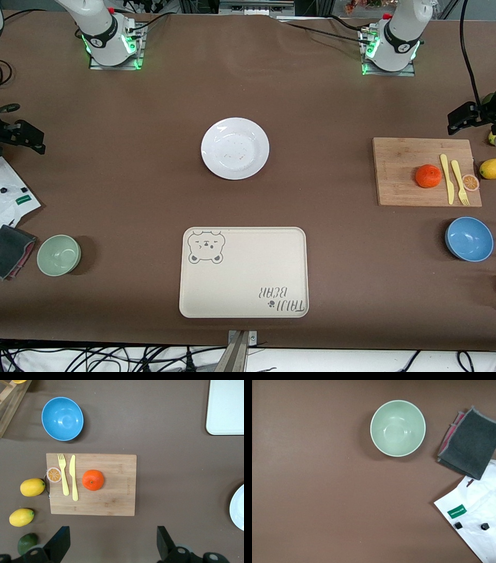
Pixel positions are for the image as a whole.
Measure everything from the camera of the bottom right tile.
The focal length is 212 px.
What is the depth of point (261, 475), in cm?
53.0
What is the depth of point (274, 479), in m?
0.53
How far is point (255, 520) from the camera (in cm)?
54.4
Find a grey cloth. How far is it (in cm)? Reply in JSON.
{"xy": [471, 441], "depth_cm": 49.5}
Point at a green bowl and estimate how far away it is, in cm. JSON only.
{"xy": [398, 428], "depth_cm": 49.8}
